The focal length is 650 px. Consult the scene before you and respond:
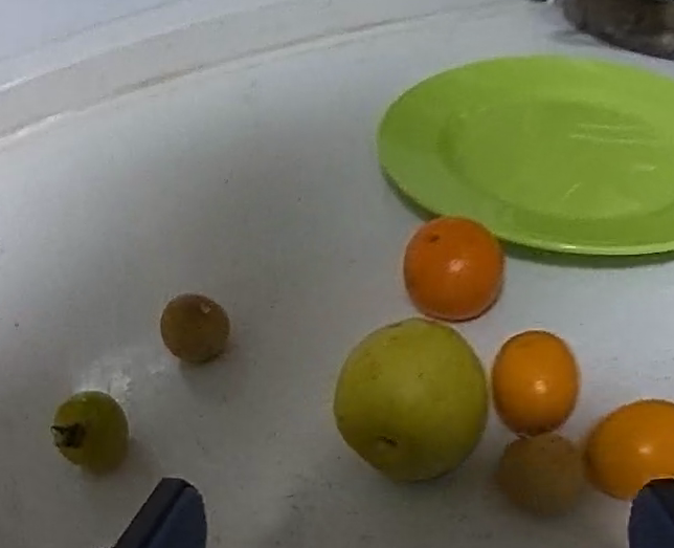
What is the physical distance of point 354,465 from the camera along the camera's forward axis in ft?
0.72

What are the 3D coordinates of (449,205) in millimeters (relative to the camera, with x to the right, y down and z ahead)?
(53, -32, 300)

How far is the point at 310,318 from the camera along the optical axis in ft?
0.92

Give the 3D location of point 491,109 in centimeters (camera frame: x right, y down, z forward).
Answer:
(9.7, -10.6, 39.4)

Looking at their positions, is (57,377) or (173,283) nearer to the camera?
(57,377)

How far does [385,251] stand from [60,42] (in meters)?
0.38

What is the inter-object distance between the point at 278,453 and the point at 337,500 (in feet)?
0.10

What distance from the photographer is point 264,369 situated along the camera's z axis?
26.1 cm

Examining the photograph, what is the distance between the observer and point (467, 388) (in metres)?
0.19

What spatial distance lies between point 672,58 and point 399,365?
0.41m

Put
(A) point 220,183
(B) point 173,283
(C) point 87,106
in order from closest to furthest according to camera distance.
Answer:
(B) point 173,283, (A) point 220,183, (C) point 87,106

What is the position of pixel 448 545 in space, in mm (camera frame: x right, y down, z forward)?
(34, 86, 190)

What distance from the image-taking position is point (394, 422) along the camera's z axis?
0.19 metres

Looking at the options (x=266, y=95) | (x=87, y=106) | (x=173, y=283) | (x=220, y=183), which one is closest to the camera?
(x=173, y=283)

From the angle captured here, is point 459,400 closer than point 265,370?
Yes

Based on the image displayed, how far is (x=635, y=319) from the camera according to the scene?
0.820 ft

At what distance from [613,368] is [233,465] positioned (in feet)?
0.49

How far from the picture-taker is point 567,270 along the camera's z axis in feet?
0.91

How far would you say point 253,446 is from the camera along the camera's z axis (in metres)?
0.23

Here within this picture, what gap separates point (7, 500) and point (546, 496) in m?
0.20

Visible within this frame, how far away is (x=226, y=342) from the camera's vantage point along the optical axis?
0.27 m

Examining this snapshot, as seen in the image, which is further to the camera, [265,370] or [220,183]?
[220,183]

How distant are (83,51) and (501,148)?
363 mm
